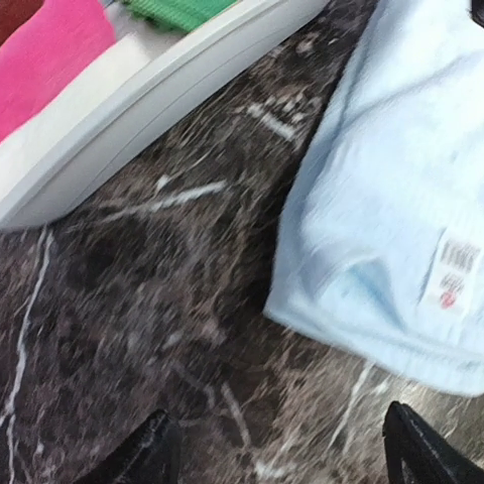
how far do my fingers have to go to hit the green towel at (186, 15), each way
0.063 m left, then 0.148 m up, then 0.176 m forward
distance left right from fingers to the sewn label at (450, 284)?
0.098 m right
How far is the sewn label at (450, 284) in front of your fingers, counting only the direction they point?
0.093 m
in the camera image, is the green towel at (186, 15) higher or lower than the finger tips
higher
